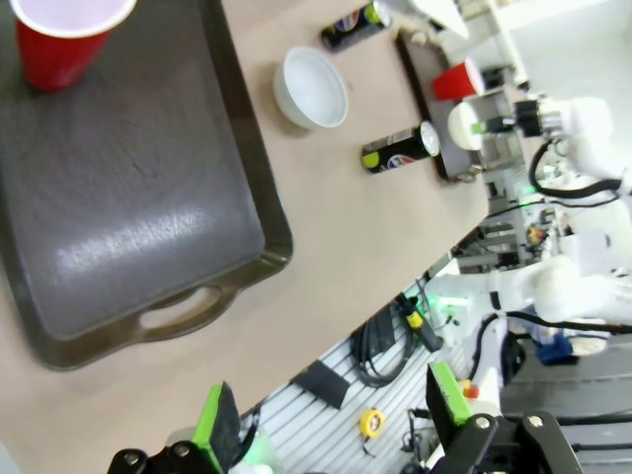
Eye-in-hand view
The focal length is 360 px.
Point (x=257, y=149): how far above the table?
22 mm.

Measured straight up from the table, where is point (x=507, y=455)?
293 mm.

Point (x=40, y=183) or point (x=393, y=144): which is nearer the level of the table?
Point (x=40, y=183).

